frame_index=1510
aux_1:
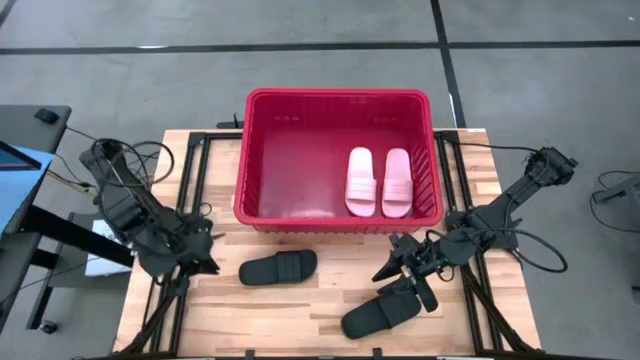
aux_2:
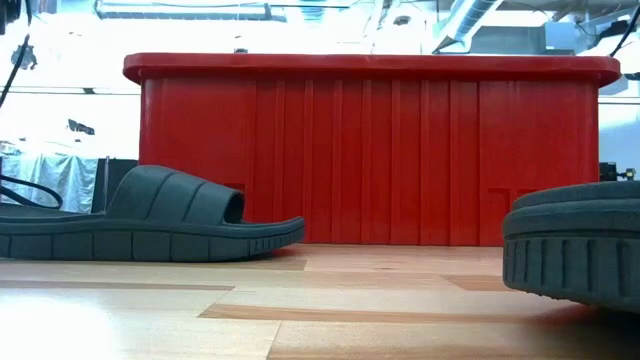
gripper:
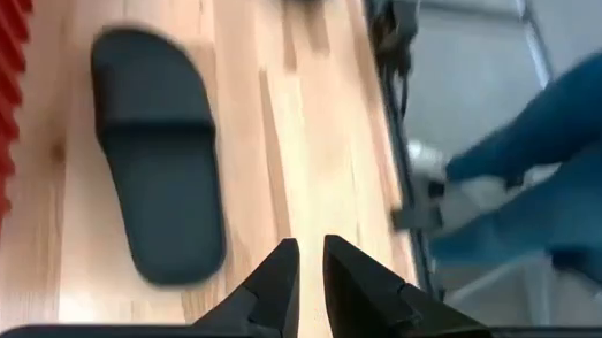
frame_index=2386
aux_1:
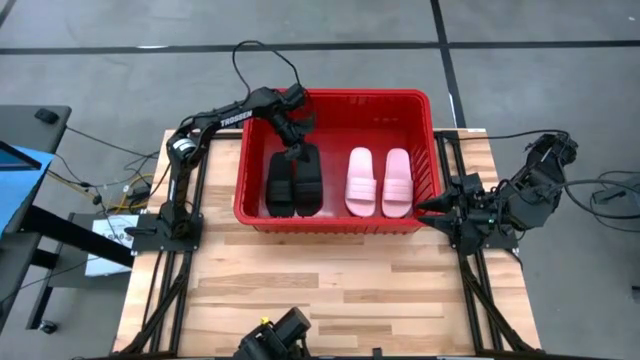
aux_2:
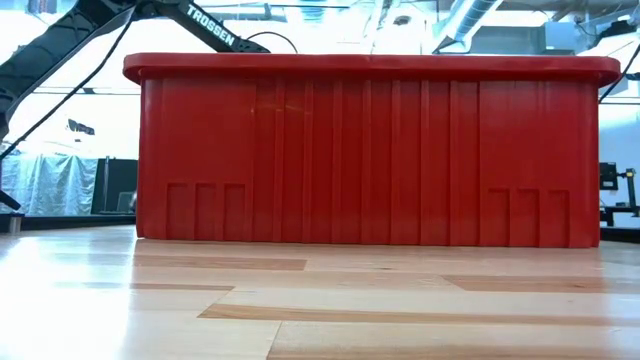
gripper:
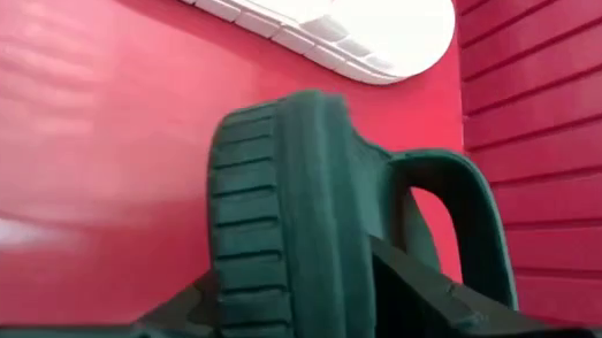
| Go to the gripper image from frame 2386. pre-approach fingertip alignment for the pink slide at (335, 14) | right 0.8 inches, then up 3.0 inches |
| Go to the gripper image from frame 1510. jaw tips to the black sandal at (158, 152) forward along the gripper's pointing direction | 7.8 inches |
